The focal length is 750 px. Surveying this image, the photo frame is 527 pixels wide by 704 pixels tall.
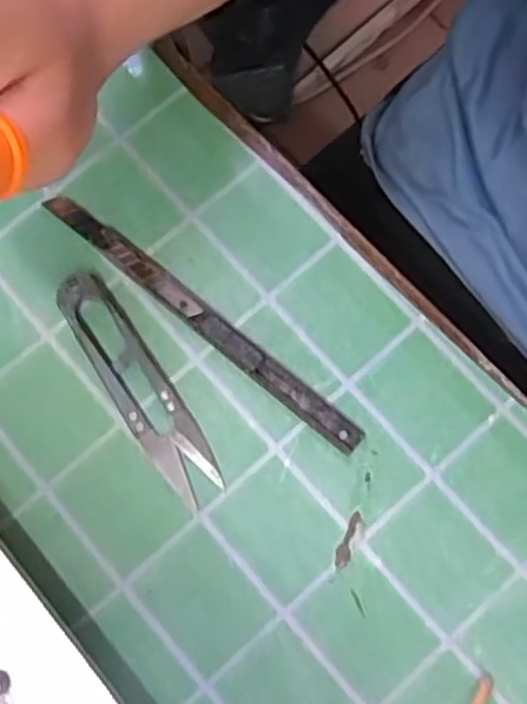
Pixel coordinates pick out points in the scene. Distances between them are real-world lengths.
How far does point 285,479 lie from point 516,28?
0.282 m

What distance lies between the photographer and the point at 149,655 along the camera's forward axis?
0.913 feet

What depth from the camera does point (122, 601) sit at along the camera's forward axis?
0.284m

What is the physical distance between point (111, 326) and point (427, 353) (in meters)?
0.128

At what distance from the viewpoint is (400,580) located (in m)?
0.278

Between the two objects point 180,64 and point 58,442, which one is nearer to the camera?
point 58,442

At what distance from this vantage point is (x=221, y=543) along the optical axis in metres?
0.286

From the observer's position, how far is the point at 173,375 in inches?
11.89

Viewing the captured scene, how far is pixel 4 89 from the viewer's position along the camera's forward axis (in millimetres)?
197

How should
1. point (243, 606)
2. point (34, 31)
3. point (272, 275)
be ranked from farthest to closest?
point (272, 275) → point (243, 606) → point (34, 31)

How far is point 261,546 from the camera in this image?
28.5 cm

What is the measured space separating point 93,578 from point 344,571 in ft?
0.312

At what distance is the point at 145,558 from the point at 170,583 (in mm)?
13

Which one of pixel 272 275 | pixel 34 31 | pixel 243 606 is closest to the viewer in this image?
pixel 34 31

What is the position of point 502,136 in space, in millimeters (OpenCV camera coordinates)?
(125, -113, 392)

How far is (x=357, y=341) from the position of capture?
30.3 centimetres

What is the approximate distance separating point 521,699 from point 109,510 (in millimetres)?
167

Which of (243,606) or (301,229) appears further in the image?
(301,229)

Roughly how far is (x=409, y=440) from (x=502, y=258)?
5.76 inches

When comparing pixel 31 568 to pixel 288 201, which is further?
pixel 288 201

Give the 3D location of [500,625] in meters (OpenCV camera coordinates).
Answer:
(0.088, 0.102, 0.275)

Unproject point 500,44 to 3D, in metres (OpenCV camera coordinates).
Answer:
(0.129, -0.167, 0.409)

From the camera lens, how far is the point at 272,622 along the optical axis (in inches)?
10.93
